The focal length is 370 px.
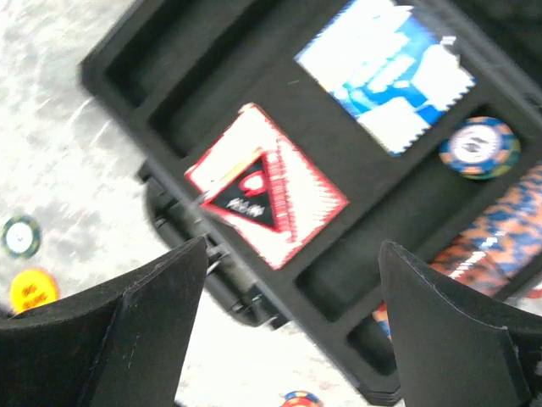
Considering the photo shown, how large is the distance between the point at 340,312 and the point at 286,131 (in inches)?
5.16

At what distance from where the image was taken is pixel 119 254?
348mm

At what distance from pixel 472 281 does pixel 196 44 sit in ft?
0.790

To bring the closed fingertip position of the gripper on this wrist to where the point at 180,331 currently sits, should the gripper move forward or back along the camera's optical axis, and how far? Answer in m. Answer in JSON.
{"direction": "back", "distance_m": 0.026}

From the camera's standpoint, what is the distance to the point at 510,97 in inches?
8.43

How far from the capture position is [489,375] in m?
0.057

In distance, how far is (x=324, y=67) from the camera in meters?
0.232

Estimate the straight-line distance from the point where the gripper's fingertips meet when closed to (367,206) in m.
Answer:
0.105

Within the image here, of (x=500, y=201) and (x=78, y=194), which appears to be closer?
(x=500, y=201)

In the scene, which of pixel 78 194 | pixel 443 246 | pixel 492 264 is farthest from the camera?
pixel 78 194

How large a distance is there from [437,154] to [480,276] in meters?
0.085

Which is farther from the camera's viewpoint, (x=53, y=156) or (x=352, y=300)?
(x=53, y=156)

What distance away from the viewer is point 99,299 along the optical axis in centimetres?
8.9

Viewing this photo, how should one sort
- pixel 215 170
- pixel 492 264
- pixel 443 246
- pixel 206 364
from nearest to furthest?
pixel 492 264 < pixel 443 246 < pixel 215 170 < pixel 206 364

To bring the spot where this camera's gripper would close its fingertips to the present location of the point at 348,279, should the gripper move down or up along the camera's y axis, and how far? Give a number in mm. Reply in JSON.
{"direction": "down", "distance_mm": 37}

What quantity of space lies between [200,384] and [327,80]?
279 mm

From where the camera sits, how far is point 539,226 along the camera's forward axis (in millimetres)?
199

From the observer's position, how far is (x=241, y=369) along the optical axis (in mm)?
324

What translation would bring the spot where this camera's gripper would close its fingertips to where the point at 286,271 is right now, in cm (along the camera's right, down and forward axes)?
(0.3, 2.8, 10.2)

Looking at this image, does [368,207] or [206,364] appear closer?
[368,207]

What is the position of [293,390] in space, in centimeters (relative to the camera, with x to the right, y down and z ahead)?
(2.0, 15.9, 31.3)

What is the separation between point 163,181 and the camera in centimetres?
27.4

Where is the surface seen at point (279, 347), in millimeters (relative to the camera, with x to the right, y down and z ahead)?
(7, 122, 314)

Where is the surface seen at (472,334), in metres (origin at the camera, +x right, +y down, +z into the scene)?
(0.036, 0.024, 0.063)

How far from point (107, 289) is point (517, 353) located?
3.54 inches

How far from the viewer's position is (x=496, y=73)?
21.6 centimetres

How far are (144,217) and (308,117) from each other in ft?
0.597
